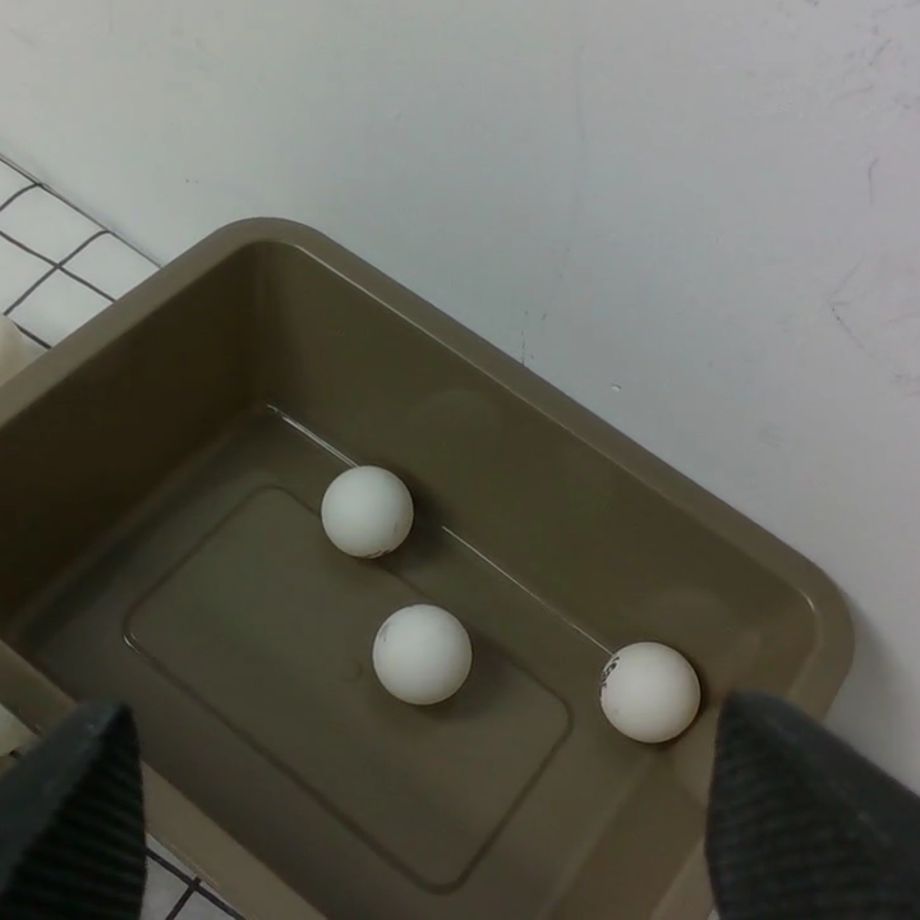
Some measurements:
<question>What width must the gripper clear to close on the ball @ column 421, row 647? Report lengths in cm.</question>
<answer>approximately 3.9 cm</answer>
